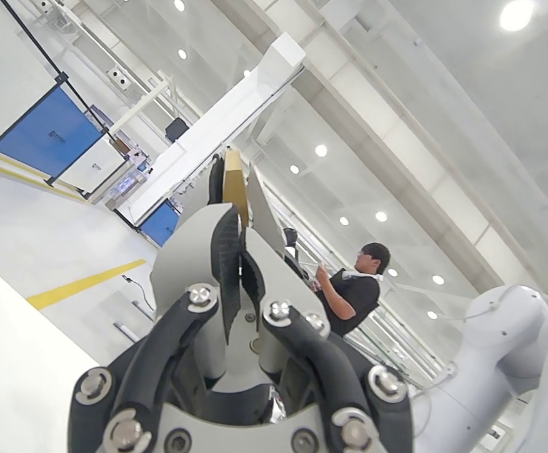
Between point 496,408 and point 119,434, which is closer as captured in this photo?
point 119,434

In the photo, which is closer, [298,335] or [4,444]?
[298,335]

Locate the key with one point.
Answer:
(255, 345)

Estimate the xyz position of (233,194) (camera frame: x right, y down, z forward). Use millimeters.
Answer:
(-22, -17, 161)

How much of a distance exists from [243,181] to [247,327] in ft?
0.252

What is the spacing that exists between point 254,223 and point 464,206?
7191 millimetres

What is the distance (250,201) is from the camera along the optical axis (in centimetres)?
18.6

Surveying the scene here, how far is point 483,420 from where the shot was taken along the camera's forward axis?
46.4 centimetres

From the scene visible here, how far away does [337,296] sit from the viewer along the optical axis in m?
1.669

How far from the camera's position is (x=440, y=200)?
20.358 ft

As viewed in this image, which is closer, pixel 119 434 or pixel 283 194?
pixel 119 434

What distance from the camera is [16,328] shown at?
0.400 meters

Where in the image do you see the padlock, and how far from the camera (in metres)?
(232,184), 0.161 metres

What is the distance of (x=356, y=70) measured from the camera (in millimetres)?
6037

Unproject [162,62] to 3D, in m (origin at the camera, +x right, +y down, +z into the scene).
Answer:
(-2.674, -3.963, 7.010)

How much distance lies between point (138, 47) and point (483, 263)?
9.122 metres

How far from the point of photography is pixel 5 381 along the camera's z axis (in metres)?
0.321

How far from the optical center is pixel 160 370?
3.13 inches
